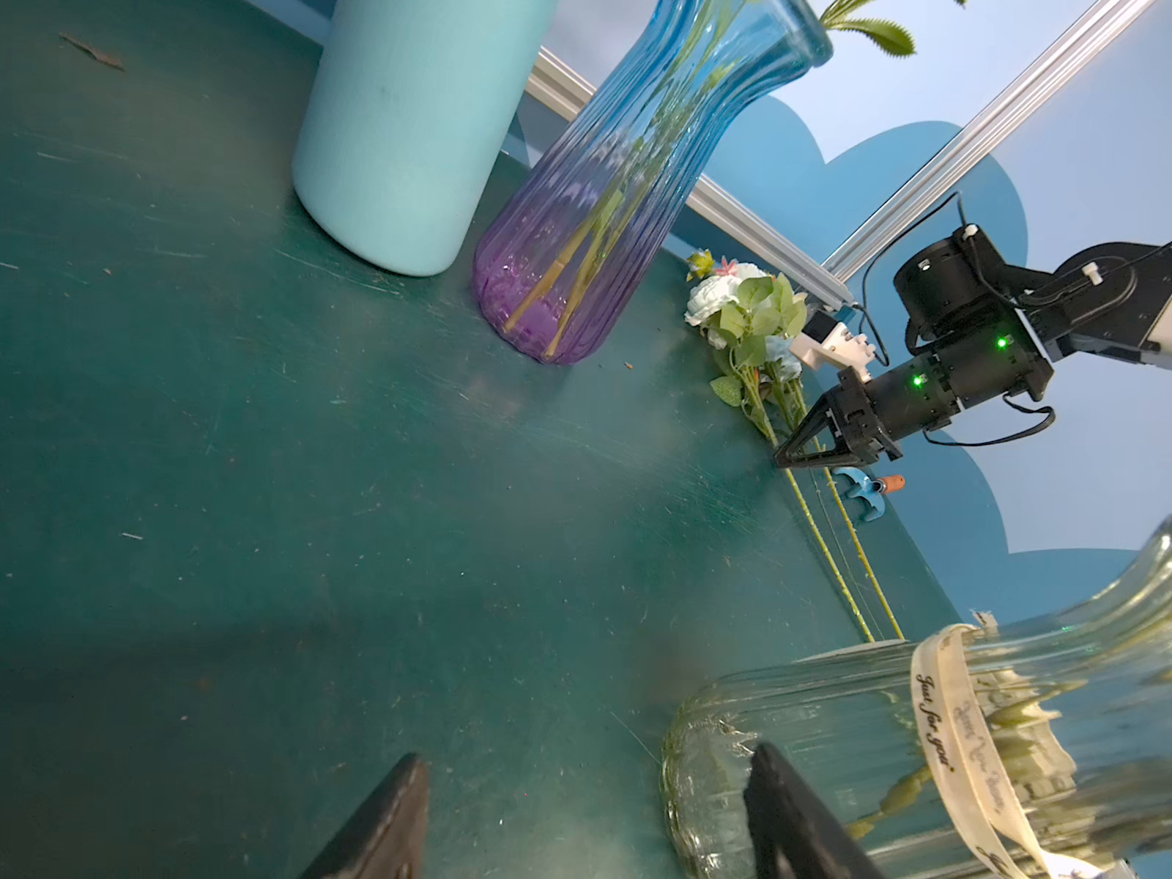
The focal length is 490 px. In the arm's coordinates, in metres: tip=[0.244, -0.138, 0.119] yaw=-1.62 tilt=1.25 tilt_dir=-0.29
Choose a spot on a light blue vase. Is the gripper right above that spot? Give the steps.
Light blue vase: pixel (425, 65)
Spot straight below the gripper: (399, 818)
Offset right in the picture: about -0.088 m (measured in the arm's xy plane; from this camera angle, the point appears right of the landing spot)
Offset up in the picture: about 0.244 m
Picture right, in the arm's axes = (cos(yaw), sin(yaw)) = (cos(-1.62), sin(-1.62)) = (-0.049, -0.999)
Picture up, in the arm's axes = (-sin(yaw), cos(yaw)) = (0.999, -0.049)
Move = offset right * picture right + offset up * picture up = -0.088 * (-0.049, -0.999) + 0.244 * (0.999, -0.049) = (0.248, 0.076) m
New position = tip + move = (0.244, -0.138) + (0.248, 0.076) = (0.492, -0.062) m
Length of the move = sqrt(0.248^2 + 0.076^2) = 0.259 m
Lined up (within 0.02 m)? 0.259 >= 0.02, so no
